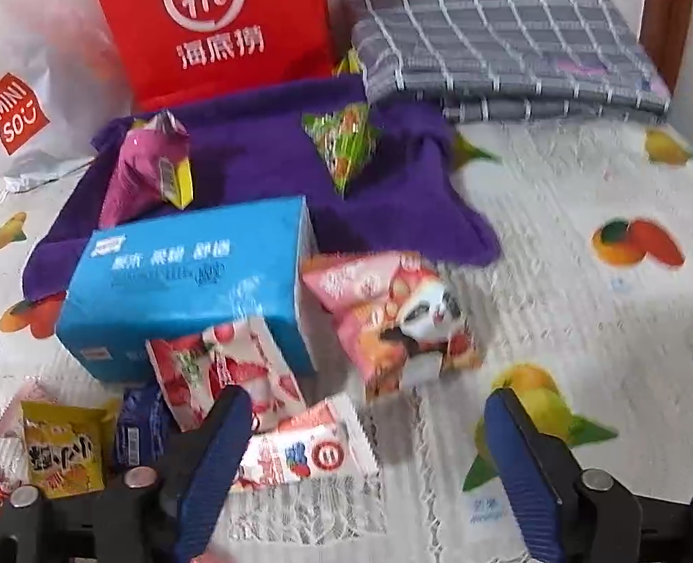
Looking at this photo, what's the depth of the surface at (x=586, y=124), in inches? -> 14.0 inches.
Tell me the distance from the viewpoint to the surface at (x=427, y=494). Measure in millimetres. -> I'd estimate 180 millimetres.
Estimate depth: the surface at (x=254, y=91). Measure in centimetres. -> Roughly 40.5 centimetres.
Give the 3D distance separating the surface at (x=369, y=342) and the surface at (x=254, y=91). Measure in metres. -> The distance is about 0.327 metres.
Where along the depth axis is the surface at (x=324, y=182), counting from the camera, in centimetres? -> It's roughly 33.3 centimetres from the lens.
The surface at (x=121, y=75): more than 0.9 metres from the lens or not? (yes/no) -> No
